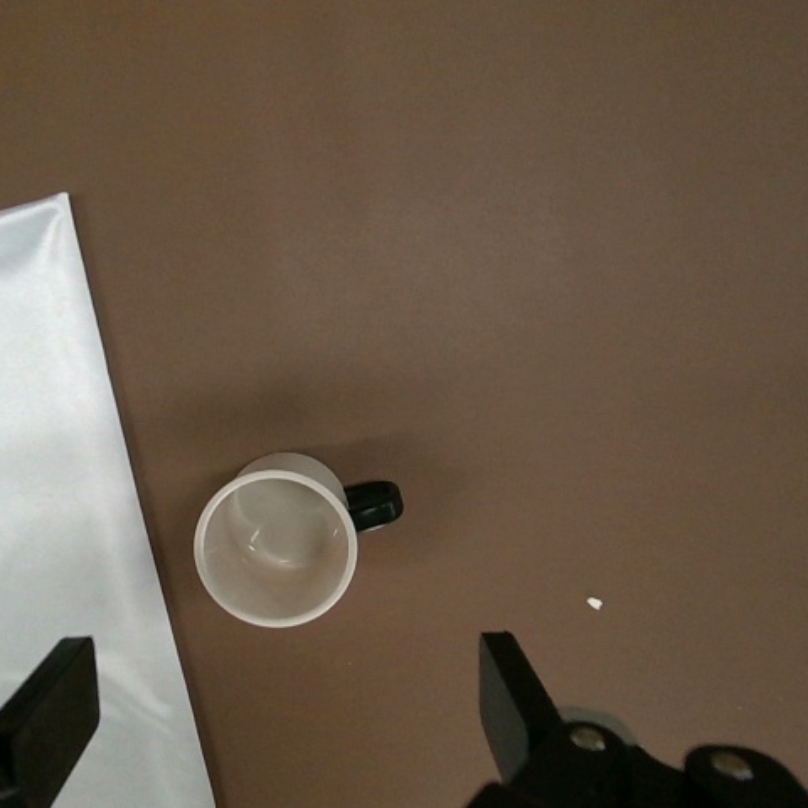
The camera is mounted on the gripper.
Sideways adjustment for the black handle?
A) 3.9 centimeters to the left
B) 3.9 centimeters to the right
B

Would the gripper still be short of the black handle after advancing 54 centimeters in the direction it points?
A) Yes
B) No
B

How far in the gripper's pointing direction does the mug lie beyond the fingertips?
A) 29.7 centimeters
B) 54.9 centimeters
A

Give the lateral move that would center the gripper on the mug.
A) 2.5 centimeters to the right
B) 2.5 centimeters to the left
B

